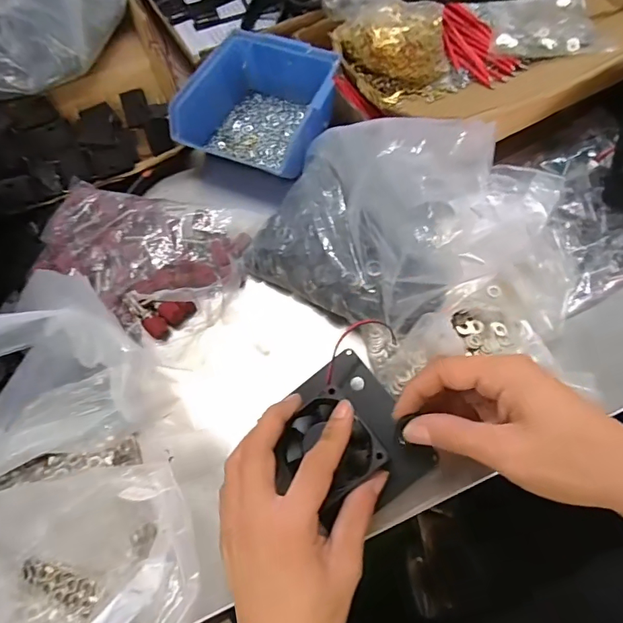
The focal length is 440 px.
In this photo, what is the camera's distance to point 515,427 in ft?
0.763

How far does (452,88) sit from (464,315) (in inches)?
10.12

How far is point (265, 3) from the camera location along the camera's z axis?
0.536m

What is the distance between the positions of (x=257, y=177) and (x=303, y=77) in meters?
0.109

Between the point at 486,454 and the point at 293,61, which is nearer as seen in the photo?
the point at 486,454

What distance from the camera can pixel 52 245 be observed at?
377mm

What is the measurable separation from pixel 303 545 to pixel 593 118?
0.458m

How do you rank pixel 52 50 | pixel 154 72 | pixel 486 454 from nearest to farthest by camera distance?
1. pixel 486 454
2. pixel 52 50
3. pixel 154 72

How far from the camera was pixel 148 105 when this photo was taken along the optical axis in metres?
0.433

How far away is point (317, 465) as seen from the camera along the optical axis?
10.28 inches

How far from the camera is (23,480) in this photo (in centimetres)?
30.1

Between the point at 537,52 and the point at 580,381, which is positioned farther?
the point at 537,52

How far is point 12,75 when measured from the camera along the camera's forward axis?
1.273 ft

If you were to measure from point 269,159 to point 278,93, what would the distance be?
91 mm

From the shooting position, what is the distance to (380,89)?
46.4 cm

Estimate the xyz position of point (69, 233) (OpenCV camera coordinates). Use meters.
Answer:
(-0.211, -0.068, 0.381)

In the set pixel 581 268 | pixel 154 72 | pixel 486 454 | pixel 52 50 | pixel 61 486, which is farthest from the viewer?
pixel 154 72

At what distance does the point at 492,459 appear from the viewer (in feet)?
0.775

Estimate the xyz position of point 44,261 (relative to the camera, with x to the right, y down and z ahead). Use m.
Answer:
(-0.228, -0.043, 0.374)

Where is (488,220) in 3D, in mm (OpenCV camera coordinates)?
(91, -47, 226)

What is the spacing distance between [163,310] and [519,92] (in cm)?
36.6

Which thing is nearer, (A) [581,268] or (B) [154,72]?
(A) [581,268]

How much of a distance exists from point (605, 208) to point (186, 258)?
364 millimetres
